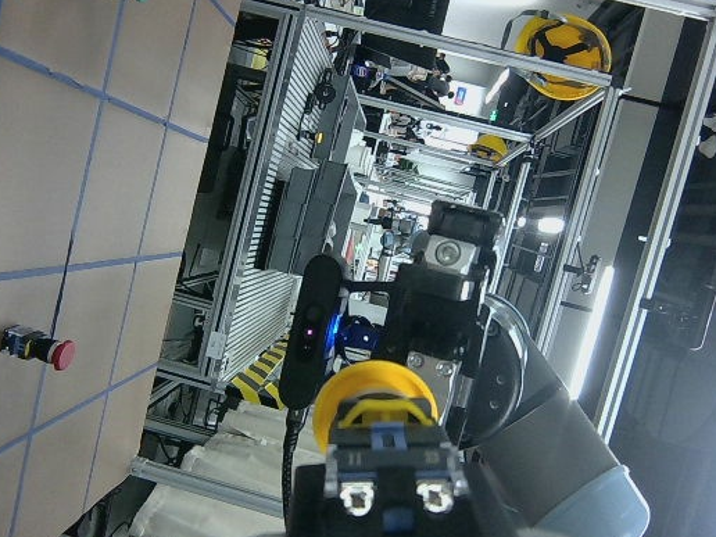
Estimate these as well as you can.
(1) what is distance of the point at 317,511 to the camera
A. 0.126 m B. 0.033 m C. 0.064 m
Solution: A
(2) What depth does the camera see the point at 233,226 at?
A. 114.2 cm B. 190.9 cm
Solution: B
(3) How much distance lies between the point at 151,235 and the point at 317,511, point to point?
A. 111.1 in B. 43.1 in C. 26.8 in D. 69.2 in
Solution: B
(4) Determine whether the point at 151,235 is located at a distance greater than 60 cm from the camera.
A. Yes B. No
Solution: A
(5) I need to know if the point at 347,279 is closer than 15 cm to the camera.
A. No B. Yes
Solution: A
